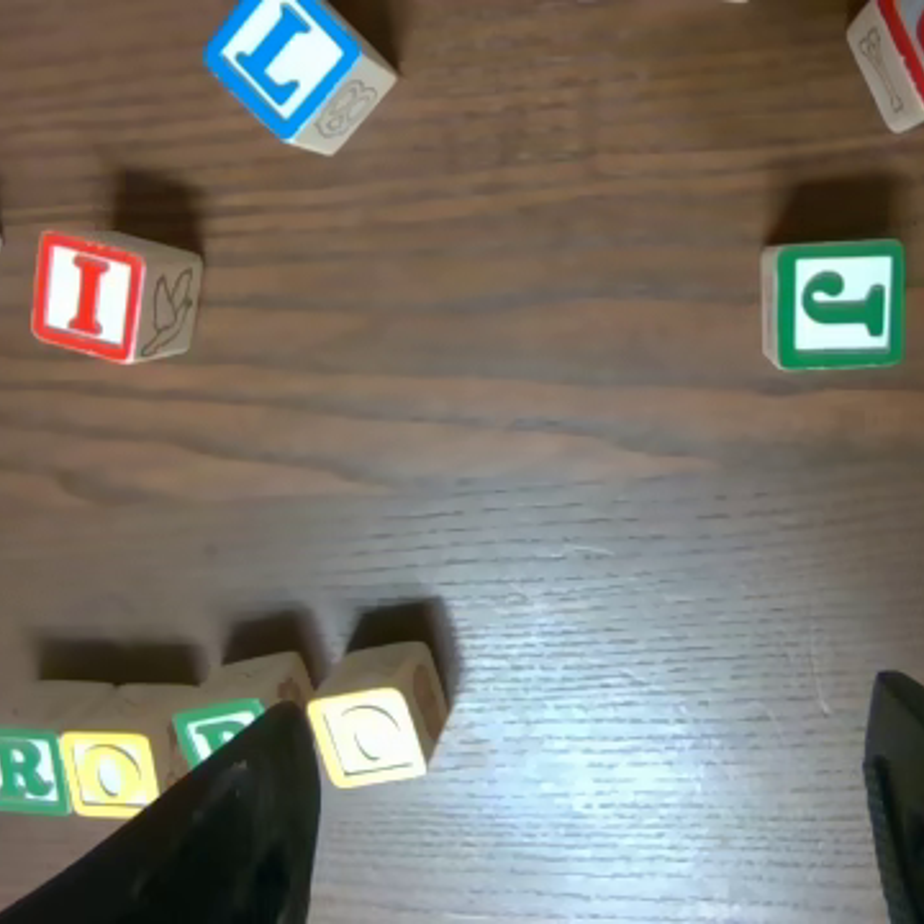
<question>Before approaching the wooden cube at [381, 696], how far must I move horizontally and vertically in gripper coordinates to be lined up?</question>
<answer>left 5.5 centimetres, then down 9.1 centimetres</answer>
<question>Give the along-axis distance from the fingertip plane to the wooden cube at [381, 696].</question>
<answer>approximately 11.7 centimetres</answer>
